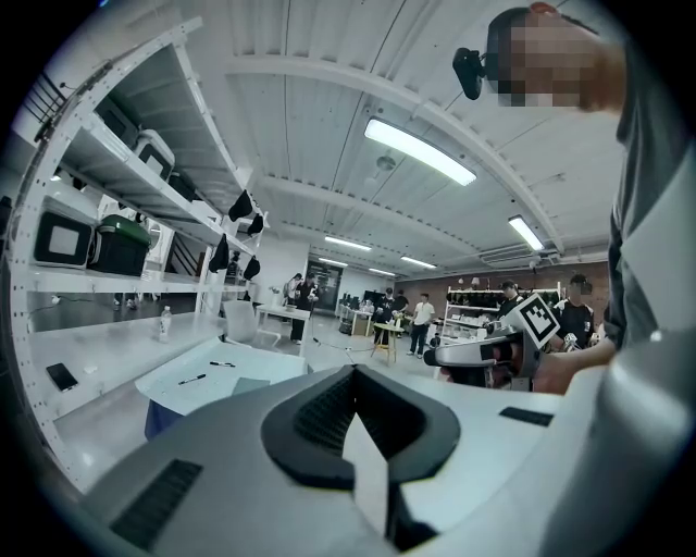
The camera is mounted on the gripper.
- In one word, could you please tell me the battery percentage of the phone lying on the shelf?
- Unknown
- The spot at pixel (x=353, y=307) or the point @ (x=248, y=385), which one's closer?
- That would be the point @ (x=248, y=385).
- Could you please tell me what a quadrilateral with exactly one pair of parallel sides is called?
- A trapezoid (or trapezium)
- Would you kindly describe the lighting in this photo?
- Bright, cool overhead lighting
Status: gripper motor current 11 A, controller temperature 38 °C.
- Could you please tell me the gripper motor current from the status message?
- The gripper motor current is 11 A.
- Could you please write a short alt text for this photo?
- A fisheye view from a gripper shows a bright workshop with white shelving and several people in the background.
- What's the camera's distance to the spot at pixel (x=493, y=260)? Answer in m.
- 3.22 meters.
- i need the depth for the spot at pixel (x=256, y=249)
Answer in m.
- The camera is 1.81 meters from the spot at pixel (x=256, y=249).
